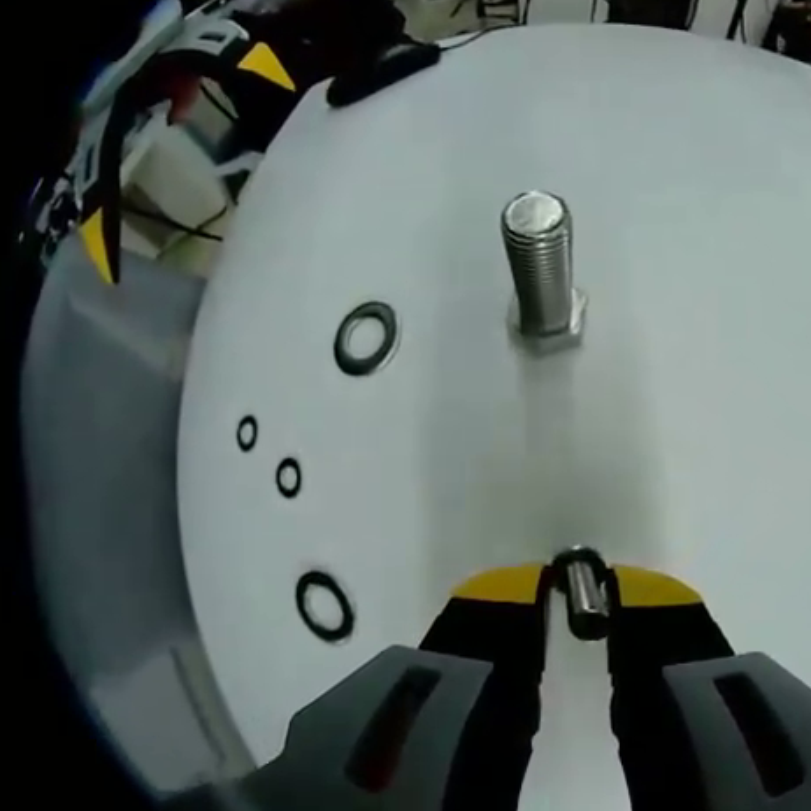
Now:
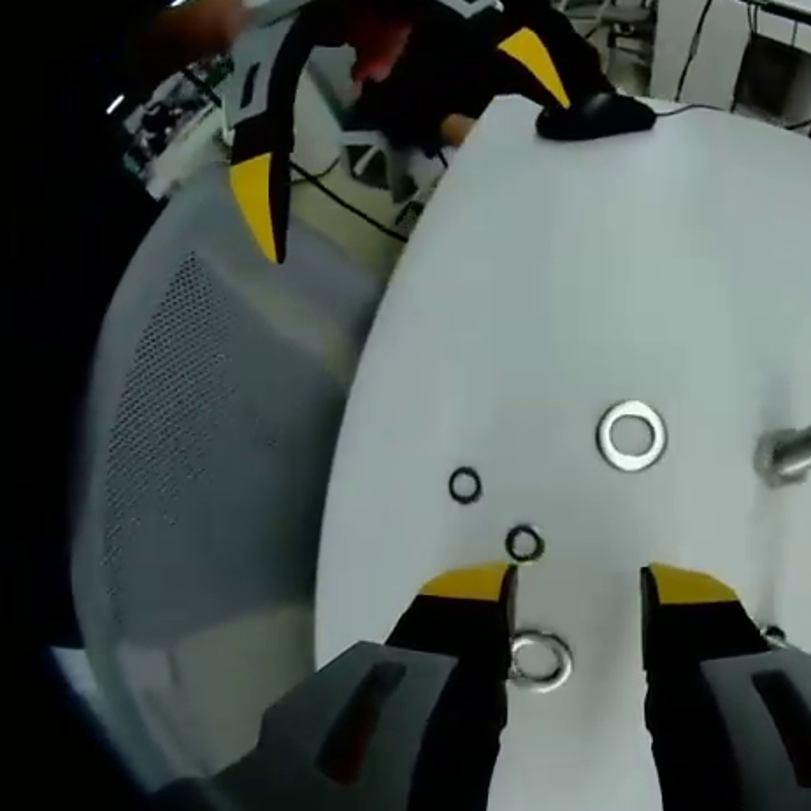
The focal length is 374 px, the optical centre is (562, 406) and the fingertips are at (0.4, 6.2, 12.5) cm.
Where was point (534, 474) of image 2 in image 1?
[291, 405]
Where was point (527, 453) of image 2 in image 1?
[285, 386]
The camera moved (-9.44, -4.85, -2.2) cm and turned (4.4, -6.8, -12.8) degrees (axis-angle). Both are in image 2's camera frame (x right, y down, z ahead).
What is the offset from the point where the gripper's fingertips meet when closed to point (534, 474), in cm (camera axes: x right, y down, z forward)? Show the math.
In image 1: (291, 405)
Lens distortion: too large to triangulate
Estimated depth ~ 17.9 cm
Right of the camera = (x - centre x) * depth / focal length = (534 - 562) * 17.9 / 374 = -1.3 cm
Down from the camera = (y - centre y) * depth / focal length = (474 - 406) * 17.9 / 374 = 3.3 cm
From the fingertips = (right, down, depth) - fingertips = (-1.3, 3.3, 17.9) - (0.4, 6.2, 12.5) = (-1.7, -2.9, 5.4) cm
Would the fingertips close on that exact spot? no
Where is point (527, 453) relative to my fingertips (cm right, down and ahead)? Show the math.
In image 1: (285, 386)
Lens distortion: too large to triangulate
Estimated depth ~ 18.2 cm
Right of the camera = (x - centre x) * depth / focal length = (527 - 562) * 18.2 / 374 = -1.7 cm
Down from the camera = (y - centre y) * depth / focal length = (453 - 406) * 18.2 / 374 = 2.3 cm
From the fingertips = (right, down, depth) - fingertips = (-1.7, 2.3, 18.2) - (0.4, 6.2, 12.5) = (-2.1, -3.9, 5.7) cm
Would the fingertips close on that exact spot? no
